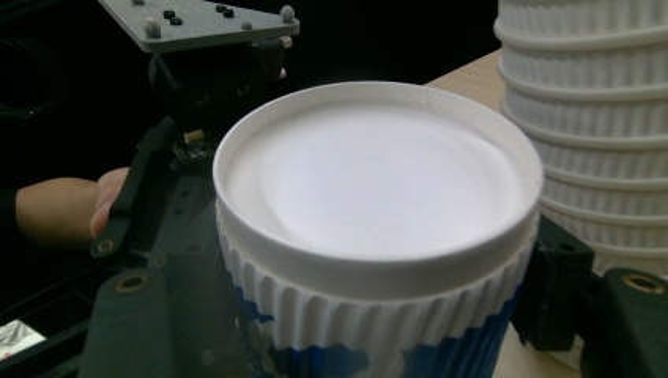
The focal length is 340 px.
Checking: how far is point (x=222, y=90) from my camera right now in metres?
0.151 meters
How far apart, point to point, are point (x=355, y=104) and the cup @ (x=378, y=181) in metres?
0.027 meters
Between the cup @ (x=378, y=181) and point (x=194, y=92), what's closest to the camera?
the cup @ (x=378, y=181)
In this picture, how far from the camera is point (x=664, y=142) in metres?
0.094 meters
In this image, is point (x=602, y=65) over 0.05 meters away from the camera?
yep
